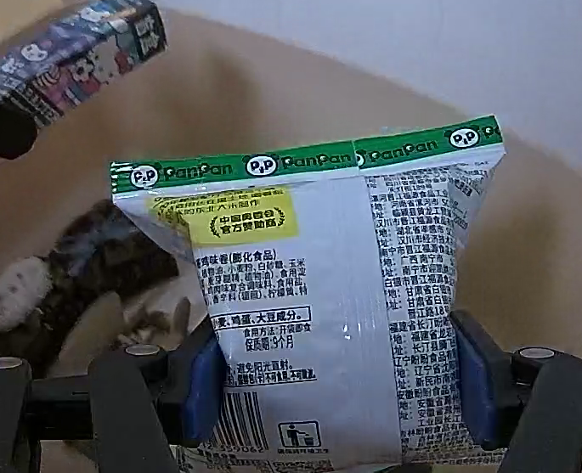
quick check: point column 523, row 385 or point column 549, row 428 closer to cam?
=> point column 549, row 428
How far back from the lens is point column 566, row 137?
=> approximately 302 mm
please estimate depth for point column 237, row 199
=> approximately 118 mm
